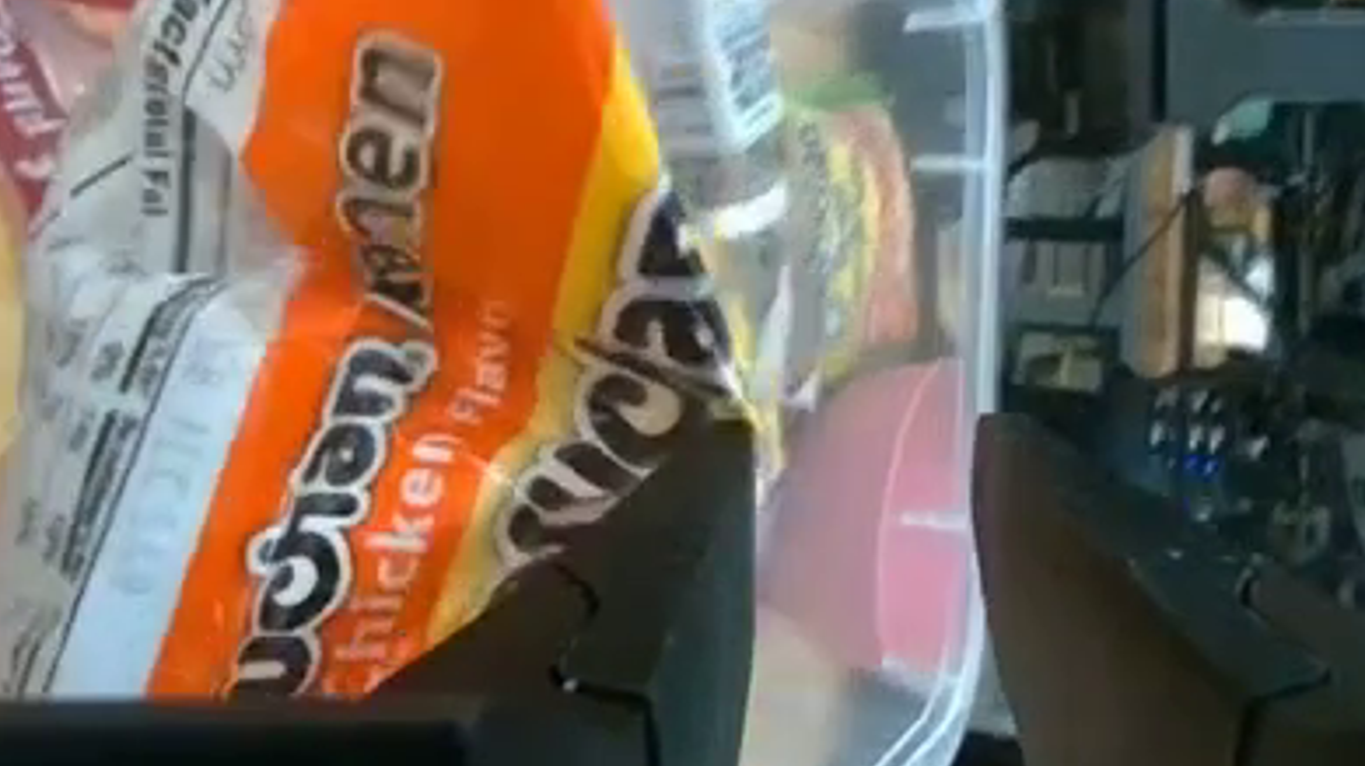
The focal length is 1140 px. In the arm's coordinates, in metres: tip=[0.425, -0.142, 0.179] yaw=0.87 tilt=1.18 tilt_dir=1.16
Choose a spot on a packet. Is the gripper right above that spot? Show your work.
Packet: pixel (386, 327)
Spot straight below the gripper: (10, 373)
Error right in the picture ≈ -0.016 m (measured in the arm's xy plane; from this camera angle, the point appears right of the landing spot)
Error up in the picture ≈ 0.013 m
Picture right, in the arm's axes = (cos(yaw), sin(yaw)) = (cos(0.87), sin(0.87)) = (0.645, 0.764)
Picture up, in the arm's axes = (-sin(yaw), cos(yaw)) = (-0.764, 0.645)
Move = error right × picture right + error up × picture up = -0.016 × (0.645, 0.764) + 0.013 × (-0.764, 0.645) = (-0.020, -0.004) m
Target = tip + move = (0.425, -0.142) + (-0.020, -0.004) = (0.405, -0.146) m
Length of the move = √((-0.020)² + (-0.004)²) = 0.02040 m
Lined up (within 0.02 m)? 0.02040 ≥ 0.02, so no
